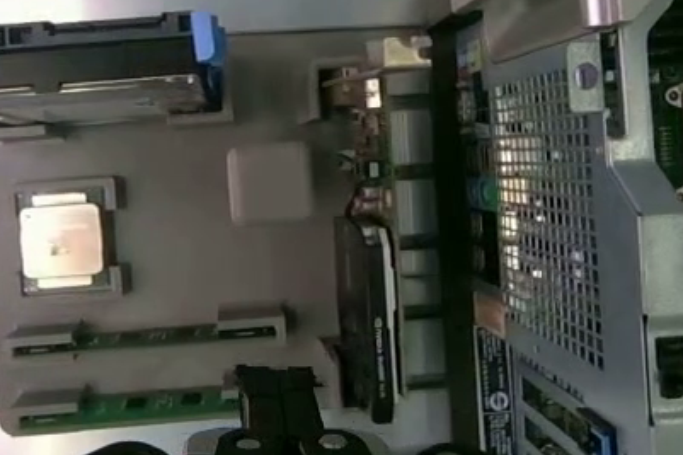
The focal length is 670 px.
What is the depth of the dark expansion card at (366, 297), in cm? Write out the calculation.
Real size ~ 9.0 cm
Opposite edges: (362, 216), (373, 417)
Size in the image = sqrt((373 - 362)**2 + (417 - 216)**2) = 201 px
Depth = focal length * real size / size in the image = 670 * 9.0 / 201 = 30.0 cm
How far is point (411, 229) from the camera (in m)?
0.380
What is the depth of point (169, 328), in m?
0.361
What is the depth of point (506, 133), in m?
0.311
